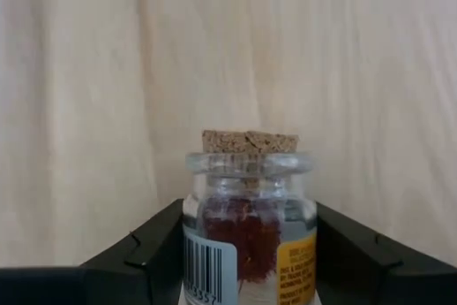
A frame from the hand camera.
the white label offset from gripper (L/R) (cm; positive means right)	-1.2
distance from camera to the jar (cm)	7.2
